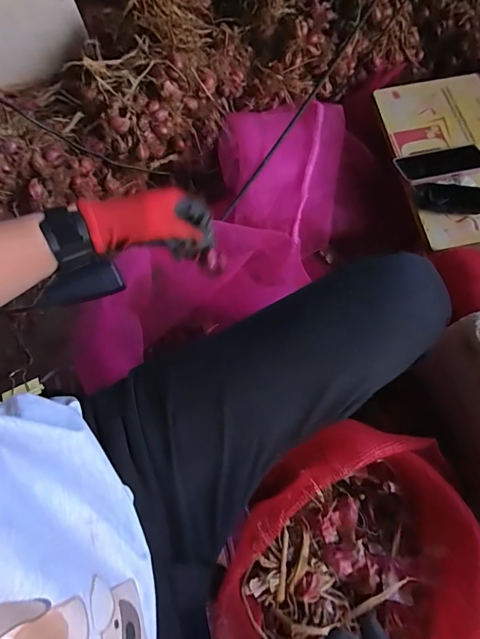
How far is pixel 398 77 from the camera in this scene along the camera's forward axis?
0.898 meters

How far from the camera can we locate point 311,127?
0.819 metres

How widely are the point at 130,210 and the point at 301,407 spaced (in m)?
0.255

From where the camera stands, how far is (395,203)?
0.749 m

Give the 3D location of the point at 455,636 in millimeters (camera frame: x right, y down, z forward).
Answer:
(223, 328, 418)

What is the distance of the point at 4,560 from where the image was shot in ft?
0.604

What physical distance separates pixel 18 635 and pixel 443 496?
1.466ft

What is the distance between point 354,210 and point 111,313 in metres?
0.513

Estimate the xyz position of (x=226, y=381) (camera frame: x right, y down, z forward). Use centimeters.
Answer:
(-1.2, 5.7, 36.5)

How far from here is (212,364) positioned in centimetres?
37.1

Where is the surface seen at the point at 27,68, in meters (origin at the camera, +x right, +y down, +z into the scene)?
(-0.629, -0.746, 1.136)

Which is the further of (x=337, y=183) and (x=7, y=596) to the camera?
(x=337, y=183)

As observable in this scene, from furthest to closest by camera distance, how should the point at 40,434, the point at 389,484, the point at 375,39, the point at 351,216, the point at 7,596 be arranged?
the point at 375,39 → the point at 351,216 → the point at 389,484 → the point at 40,434 → the point at 7,596

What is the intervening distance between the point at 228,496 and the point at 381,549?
9.27 inches

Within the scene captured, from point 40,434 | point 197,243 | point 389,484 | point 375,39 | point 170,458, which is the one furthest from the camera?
point 375,39

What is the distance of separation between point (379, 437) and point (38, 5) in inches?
52.43

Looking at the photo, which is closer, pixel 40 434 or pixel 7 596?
pixel 7 596

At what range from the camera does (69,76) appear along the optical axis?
1187 millimetres

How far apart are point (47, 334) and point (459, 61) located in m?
1.186

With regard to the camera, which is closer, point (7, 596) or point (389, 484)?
point (7, 596)

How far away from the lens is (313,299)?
370 mm

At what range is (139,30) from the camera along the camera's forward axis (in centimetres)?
87.8

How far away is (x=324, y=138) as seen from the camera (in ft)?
2.705
